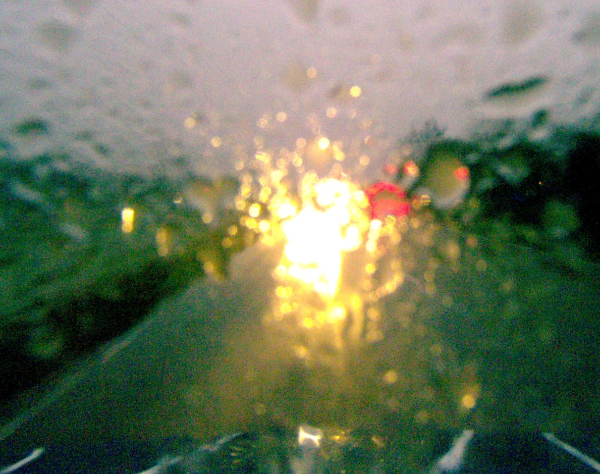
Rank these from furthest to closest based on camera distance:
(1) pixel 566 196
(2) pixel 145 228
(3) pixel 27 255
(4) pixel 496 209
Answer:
(2) pixel 145 228 > (3) pixel 27 255 > (4) pixel 496 209 > (1) pixel 566 196

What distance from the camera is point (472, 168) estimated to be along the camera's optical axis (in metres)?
31.4

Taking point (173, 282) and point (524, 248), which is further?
point (524, 248)

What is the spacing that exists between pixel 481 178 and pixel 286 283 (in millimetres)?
23973

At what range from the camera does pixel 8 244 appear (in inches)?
2159

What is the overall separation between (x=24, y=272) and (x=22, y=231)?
1841 inches

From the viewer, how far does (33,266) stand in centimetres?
3715

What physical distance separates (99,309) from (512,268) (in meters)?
8.14

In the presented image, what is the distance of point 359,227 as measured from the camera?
2368cm

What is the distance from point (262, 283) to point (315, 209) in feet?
54.9

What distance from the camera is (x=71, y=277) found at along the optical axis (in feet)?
102

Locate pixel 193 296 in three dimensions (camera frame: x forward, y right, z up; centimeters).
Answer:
(827, -185, -102)

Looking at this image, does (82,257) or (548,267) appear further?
(82,257)

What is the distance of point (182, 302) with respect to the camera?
7.84 m

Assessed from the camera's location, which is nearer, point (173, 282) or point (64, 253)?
point (173, 282)

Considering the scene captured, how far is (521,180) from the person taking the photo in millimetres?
24439

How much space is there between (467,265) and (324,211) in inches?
657

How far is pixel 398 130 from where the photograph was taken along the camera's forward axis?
8.04ft

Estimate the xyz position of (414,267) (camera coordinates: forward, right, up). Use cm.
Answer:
(1052, 265, -66)

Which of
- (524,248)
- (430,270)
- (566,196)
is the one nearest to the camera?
(430,270)

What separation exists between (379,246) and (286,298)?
797 centimetres

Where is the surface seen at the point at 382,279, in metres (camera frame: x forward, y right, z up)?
(9.09, 1.65, -0.81)

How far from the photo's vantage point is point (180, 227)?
7818 centimetres
